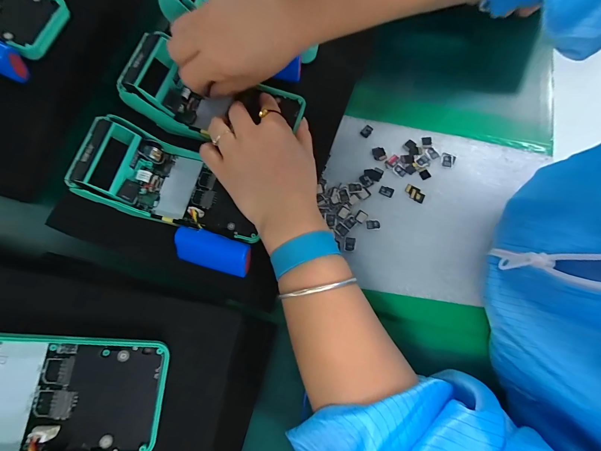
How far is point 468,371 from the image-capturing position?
270 mm

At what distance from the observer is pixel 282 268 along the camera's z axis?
23.1cm

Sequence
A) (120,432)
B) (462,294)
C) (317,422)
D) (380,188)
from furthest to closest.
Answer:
1. (380,188)
2. (462,294)
3. (120,432)
4. (317,422)

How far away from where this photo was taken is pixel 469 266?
29.7 cm

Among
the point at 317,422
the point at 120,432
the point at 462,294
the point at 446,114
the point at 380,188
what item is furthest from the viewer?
the point at 446,114

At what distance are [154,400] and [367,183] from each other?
27.3 cm

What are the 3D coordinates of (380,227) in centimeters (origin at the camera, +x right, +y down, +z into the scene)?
(8.5, 0.2, 31.2)

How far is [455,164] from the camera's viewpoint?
328 mm

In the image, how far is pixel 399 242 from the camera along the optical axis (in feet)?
1.007

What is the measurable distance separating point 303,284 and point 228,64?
19.5 cm

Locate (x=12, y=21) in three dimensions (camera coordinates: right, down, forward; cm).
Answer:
(-29.7, -21.0, 30.5)

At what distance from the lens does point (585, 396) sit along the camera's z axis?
154 millimetres

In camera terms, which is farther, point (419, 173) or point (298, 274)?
point (419, 173)

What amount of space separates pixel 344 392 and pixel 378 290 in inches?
5.10

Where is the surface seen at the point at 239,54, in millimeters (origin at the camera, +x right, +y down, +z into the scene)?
(-51, -145, 249)

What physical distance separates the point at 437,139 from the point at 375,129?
71mm

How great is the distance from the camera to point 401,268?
0.982 feet

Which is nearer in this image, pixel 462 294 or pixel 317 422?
pixel 317 422

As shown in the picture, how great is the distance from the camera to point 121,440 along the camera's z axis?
0.200 metres

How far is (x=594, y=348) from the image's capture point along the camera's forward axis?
15.7 cm

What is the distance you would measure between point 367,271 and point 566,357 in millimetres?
159

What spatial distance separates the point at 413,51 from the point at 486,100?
109 millimetres

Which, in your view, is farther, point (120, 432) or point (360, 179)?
point (360, 179)
